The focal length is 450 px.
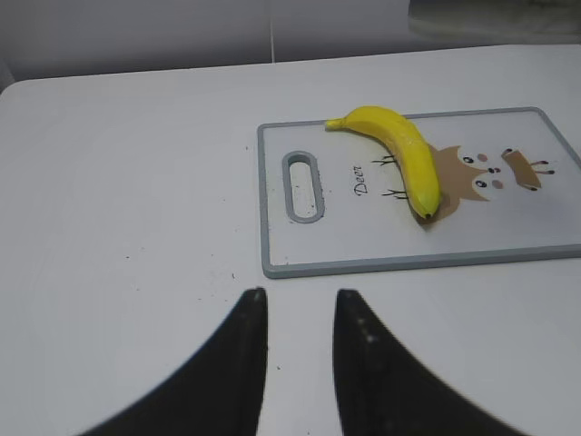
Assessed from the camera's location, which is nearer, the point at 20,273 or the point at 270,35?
the point at 20,273

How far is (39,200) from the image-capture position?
487 mm

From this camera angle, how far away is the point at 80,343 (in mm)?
374

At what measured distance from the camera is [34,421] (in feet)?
1.094

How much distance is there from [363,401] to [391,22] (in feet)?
2.293

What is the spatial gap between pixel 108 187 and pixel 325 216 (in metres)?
0.243

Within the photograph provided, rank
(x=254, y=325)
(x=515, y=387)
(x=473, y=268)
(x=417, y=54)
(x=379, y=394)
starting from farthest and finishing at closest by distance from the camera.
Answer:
(x=417, y=54) → (x=473, y=268) → (x=515, y=387) → (x=254, y=325) → (x=379, y=394)

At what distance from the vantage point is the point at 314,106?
59.3 cm

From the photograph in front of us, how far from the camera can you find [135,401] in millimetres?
340

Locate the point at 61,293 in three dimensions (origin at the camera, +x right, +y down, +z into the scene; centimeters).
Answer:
(-20.7, 8.2, 40.7)

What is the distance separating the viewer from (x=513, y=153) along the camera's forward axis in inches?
20.31

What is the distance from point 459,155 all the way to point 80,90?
0.511 metres

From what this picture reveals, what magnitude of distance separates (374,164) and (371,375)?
0.443 metres

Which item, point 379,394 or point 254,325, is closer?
point 379,394

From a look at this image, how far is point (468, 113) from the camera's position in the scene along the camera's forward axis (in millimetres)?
568

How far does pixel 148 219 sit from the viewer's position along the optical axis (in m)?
0.465

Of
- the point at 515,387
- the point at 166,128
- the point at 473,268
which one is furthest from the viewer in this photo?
the point at 166,128

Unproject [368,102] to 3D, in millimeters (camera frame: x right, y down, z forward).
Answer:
(103, -134, 597)

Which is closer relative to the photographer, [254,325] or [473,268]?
[254,325]

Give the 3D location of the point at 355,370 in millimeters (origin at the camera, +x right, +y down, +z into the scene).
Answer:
(13, 33, 90)

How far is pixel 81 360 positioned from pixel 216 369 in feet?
1.117

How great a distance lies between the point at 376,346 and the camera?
0.087 metres

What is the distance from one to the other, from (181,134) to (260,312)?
48.6 cm
